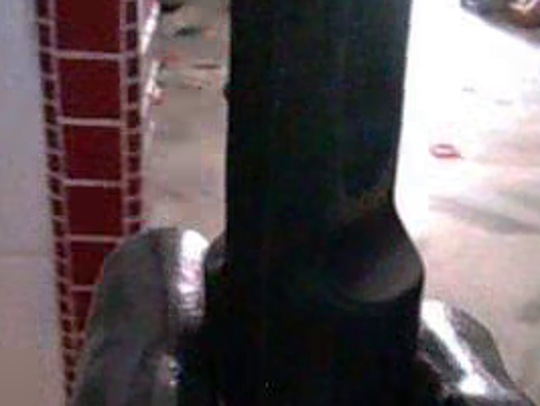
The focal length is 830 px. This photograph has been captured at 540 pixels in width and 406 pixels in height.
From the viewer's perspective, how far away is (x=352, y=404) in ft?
0.247

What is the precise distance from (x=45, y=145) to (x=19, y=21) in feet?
0.308

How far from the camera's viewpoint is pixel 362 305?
0.071m

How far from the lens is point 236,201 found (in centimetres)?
7.6

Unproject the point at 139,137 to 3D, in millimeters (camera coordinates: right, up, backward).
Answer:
(-101, 50, -651)

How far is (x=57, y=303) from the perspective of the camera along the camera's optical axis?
0.718m

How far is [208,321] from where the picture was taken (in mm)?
82

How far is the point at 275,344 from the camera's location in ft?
0.240

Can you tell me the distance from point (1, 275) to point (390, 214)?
0.675m

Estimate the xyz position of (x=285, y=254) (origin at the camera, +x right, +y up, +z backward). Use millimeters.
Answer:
(1, -5, -72)

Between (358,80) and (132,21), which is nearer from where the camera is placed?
(358,80)

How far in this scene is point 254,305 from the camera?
7.3 cm

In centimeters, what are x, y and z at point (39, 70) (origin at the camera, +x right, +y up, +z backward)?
(-16.9, 9.6, -62.2)

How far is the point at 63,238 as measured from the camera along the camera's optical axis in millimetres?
681

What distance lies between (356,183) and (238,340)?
18mm

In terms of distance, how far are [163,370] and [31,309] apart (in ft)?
2.250

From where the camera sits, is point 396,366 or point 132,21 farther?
point 132,21

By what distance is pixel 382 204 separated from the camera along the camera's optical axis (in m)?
0.080

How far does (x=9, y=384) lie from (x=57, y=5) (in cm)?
36.4
